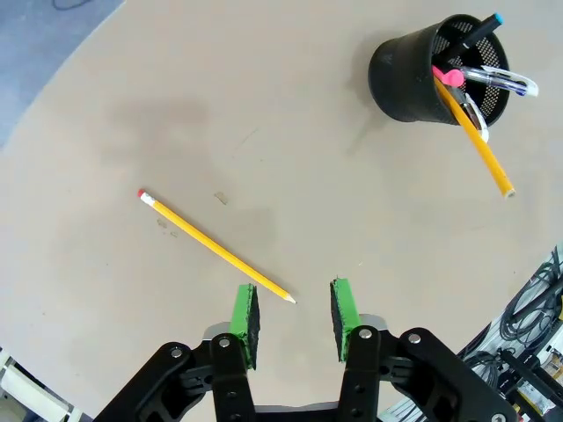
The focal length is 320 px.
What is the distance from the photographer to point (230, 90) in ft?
0.807

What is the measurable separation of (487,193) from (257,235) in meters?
0.273

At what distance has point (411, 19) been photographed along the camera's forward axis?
9.77 inches

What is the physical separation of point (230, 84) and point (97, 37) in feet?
0.422

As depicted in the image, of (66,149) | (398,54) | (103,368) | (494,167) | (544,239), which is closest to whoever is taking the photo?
(494,167)

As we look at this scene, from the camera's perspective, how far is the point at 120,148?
0.243 meters

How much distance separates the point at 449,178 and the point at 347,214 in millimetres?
122

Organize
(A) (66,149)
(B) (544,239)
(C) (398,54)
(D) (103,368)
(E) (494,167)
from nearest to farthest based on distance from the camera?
1. (E) (494,167)
2. (C) (398,54)
3. (A) (66,149)
4. (D) (103,368)
5. (B) (544,239)

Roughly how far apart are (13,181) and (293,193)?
27.5 cm

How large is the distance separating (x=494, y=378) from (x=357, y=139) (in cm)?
81.1

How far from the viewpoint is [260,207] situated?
281mm

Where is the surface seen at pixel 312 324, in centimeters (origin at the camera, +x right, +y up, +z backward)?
(3.4, -11.9, -33.1)

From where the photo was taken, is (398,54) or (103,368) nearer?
(398,54)

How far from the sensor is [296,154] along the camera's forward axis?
272 mm

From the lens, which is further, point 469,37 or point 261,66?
point 261,66

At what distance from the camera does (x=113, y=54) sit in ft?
0.713

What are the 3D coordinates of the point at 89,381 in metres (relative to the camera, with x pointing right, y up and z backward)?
(-0.241, -0.211, -0.311)

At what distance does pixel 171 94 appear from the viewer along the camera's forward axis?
23.8 centimetres

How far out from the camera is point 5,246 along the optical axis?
9.62 inches

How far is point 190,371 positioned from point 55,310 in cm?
28.5

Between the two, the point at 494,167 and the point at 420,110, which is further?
the point at 420,110

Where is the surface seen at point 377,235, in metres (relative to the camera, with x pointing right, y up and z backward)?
(0.097, -0.021, -0.311)

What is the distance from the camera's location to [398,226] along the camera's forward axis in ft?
1.025
